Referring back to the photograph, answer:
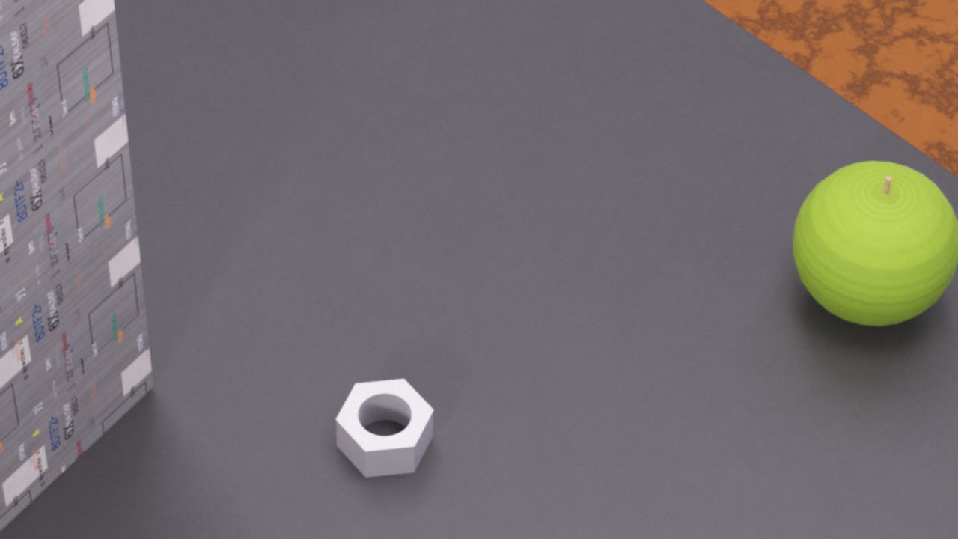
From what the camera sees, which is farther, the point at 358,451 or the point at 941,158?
the point at 941,158

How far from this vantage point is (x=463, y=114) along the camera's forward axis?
1492 millimetres

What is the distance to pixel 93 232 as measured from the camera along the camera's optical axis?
1.26m

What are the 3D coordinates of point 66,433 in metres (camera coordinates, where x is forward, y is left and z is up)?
(1.328, 0.185, -0.074)

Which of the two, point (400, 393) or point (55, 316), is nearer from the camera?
point (55, 316)

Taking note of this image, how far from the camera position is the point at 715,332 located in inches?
55.34

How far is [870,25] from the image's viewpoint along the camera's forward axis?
9.148ft

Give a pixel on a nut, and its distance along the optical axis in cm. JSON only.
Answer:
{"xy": [385, 407], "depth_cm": 136.1}

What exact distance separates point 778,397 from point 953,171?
1332mm

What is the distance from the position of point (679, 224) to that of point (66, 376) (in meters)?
0.32

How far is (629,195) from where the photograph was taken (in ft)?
4.79

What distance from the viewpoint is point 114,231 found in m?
1.27

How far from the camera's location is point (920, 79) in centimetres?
274.5

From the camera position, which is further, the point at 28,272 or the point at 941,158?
the point at 941,158

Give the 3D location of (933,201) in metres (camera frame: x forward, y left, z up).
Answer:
(1.373, -0.211, 0.031)

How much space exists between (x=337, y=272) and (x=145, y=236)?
0.315 ft

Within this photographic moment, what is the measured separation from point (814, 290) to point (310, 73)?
0.963 ft

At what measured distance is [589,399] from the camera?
1.38 meters
